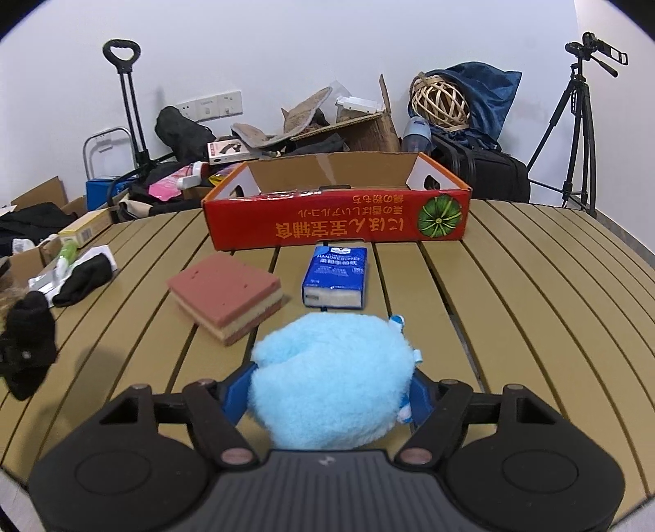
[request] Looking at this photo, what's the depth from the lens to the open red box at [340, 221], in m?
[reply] 0.351 m
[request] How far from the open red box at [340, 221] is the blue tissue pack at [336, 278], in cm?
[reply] 11.2 cm
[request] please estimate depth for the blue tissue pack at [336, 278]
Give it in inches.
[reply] 10.4 in
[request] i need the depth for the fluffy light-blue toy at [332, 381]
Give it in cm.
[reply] 10.9 cm
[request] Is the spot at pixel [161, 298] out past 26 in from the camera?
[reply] no
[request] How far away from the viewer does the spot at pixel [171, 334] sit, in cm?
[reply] 25.6 cm
